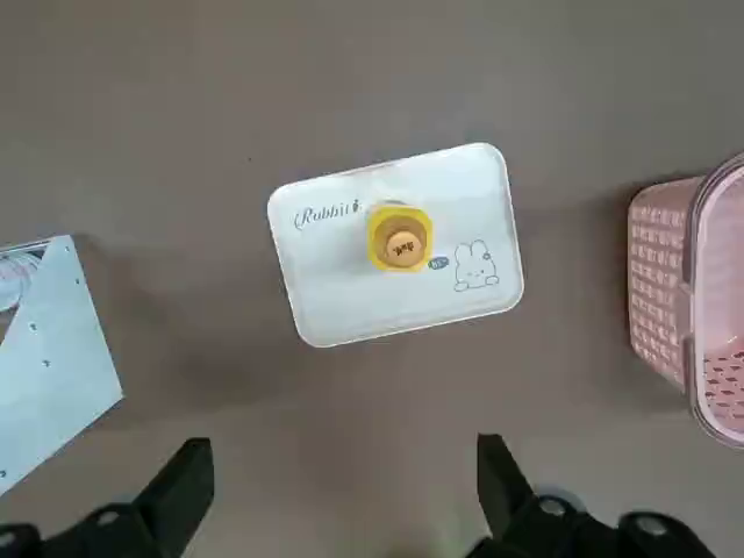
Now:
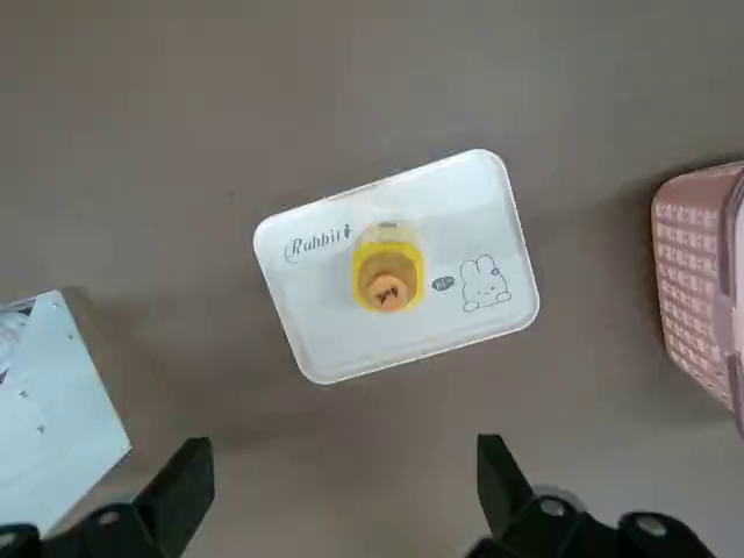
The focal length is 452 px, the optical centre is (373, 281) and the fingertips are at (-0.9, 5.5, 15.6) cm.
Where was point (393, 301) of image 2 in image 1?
[408, 255]
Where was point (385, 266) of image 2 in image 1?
[402, 225]
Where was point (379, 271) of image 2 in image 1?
[397, 229]
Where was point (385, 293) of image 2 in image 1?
[402, 247]
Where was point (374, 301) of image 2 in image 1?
[391, 255]
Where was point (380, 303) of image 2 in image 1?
[397, 256]
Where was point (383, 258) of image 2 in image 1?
[400, 219]
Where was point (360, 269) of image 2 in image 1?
[376, 230]
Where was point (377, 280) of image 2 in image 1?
[395, 236]
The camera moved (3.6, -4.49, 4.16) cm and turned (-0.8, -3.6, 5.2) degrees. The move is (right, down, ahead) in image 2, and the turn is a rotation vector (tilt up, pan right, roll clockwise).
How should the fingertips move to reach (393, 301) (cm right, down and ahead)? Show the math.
In image 1: (408, 255)
Lens distortion: small
Corrected for the turn = (408, 255) rotated by (0.8, 3.6, -5.2) degrees = (434, 244)
Disparity in y = 244 − 301 = -57 px
Pixels from centre = 244 − 281 = -37 px
Depth = (focal length × move down − pixels from centre × move ahead) ÷ disparity = (452 × (-4.49) − (-37) × 4.16) ÷ (-57) = (-2029.48 − (-153.92)) ÷ (-57) = -1875.56 ÷ (-57) = 32.9 cm
Right of the camera = (x − centre x) × depth ÷ focal length = (393 − 373) × 32.9 ÷ 452 = 1.5 cm
Down from the camera = (y − centre y) × depth ÷ focal length = (301 − 281) × 32.9 ÷ 452 = 1.5 cm
From the fingertips = (right, down, depth) − fingertips = (1.5, 1.5, 32.9) − (-0.9, 5.5, 15.6) = (2.4, -4.0, 17.3) cm
Between the fingers? no
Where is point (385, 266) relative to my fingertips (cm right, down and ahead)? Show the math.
In image 1: (402, 225)
Lens distortion: small
Corrected for the turn = (402, 225) rotated by (0.8, 3.6, -5.2) degrees = (425, 215)
Disparity in y = 215 − 266 = -51 px
Pixels from centre = 215 − 281 = -66 px
Depth = (focal length × move down − pixels from centre × move ahead) ÷ disparity = (452 × (-4.49) − (-66) × 4.16) ÷ (-51) = (-2029.48 − (-274.56)) ÷ (-51) = -1754.92 ÷ (-51) = 34.4 cm
Right of the camera = (x − centre x) × depth ÷ focal length = (385 − 373) × 34.4 ÷ 452 = 0.9 cm
Down from the camera = (y − centre y) × depth ÷ focal length = (266 − 281) × 34.4 ÷ 452 = -1.1 cm
From the fingertips = (right, down, depth) − fingertips = (0.9, -1.1, 34.4) − (-0.9, 5.5, 15.6) = (1.8, -6.6, 18.8) cm
Between the fingers? no
